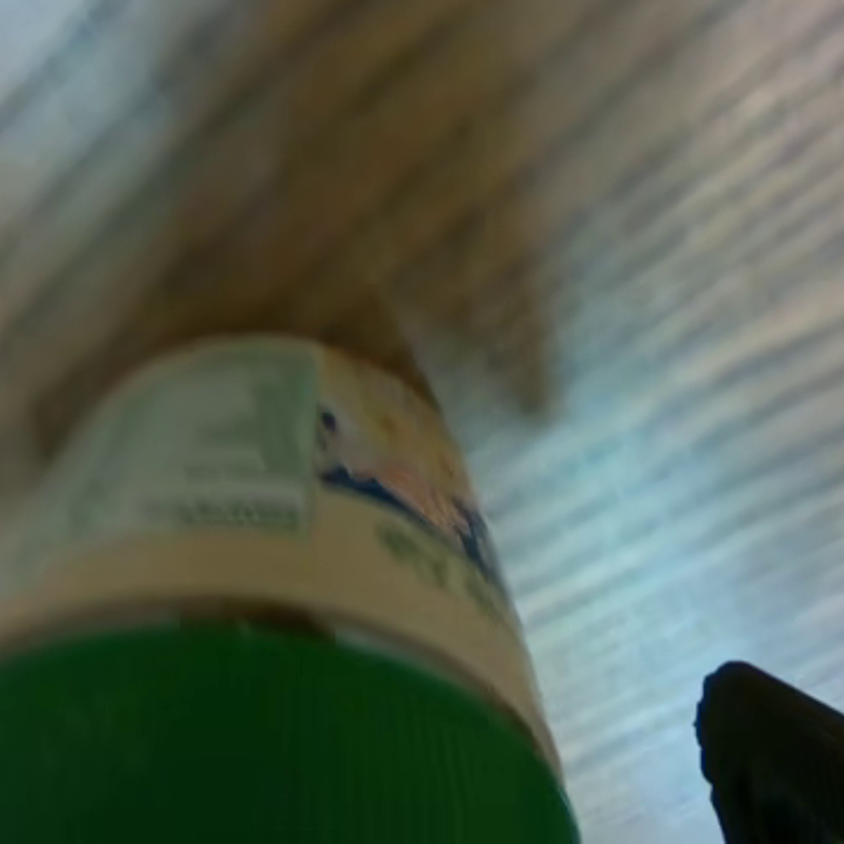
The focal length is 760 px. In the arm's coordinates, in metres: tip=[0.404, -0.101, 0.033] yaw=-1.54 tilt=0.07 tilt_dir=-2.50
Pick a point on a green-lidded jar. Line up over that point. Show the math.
Green-lidded jar: pixel (237, 669)
Going straight down, the gripper lands at: (328, 521)
Offset right in the picture ≈ -0.008 m
Offset up in the picture ≈ 0.033 m (measured in the arm's xy plane; from this camera angle, the point appears below the landing spot)
Picture right, in the arm's axes = (cos(yaw), sin(yaw)) = (cos(-1.54), sin(-1.54)) = (0.031, -1.000)
Picture up, in the arm's axes = (-sin(yaw), cos(yaw)) = (1.000, 0.031)
Move = offset right * picture right + offset up * picture up = -0.008 * (0.031, -1.000) + 0.033 * (1.000, 0.031) = (0.033, 0.009) m
Goal = tip + move = (0.404, -0.101) + (0.033, 0.009) = (0.437, -0.092) m
Distance to move = sqrt(0.033^2 + 0.009^2) = 0.034 m
Lined up to begin with (within 0.02 m)? 0.034 >= 0.02, so no
